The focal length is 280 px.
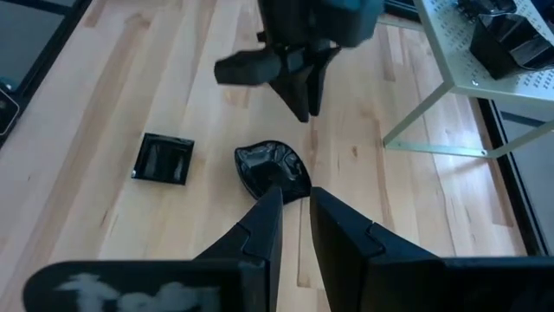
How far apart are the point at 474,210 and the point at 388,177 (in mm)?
150

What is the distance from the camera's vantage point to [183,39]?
0.455 m

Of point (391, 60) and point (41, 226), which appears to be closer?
point (41, 226)

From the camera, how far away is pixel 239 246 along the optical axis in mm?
62

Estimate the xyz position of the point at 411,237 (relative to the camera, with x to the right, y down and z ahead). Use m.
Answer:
(0.190, 0.116, 0.389)

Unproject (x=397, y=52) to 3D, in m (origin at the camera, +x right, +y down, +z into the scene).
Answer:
(0.248, -0.206, 0.566)

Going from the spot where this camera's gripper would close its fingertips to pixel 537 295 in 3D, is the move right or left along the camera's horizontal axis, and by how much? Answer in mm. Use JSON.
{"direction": "right", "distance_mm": 24}

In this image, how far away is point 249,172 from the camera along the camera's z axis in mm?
358

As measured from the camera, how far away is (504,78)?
339 mm

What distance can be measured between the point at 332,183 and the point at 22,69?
445mm

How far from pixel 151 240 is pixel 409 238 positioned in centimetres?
33.4

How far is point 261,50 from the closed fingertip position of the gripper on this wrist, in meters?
0.172

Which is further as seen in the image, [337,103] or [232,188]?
[337,103]

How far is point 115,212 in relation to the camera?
318 mm

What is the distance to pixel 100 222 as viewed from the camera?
310 millimetres

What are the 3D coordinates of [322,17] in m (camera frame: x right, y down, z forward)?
(0.041, -0.118, 0.242)

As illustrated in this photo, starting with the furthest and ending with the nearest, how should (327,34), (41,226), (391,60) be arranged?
(391,60)
(41,226)
(327,34)

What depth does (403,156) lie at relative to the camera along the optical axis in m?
0.449

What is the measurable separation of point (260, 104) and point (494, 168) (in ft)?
1.375

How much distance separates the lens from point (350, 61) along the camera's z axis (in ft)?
1.712

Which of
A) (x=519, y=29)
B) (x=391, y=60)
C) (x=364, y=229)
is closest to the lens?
(x=364, y=229)

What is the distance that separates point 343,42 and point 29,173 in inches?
14.32

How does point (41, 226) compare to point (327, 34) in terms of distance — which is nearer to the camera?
point (327, 34)

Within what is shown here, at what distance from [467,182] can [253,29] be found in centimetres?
44.5

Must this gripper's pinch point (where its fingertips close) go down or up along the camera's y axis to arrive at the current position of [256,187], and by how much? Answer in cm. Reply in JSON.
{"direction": "down", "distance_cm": 2.3}

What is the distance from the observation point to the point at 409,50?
57.8cm

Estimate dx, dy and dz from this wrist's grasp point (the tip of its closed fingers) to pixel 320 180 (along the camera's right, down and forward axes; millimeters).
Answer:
(53, 18, 288)
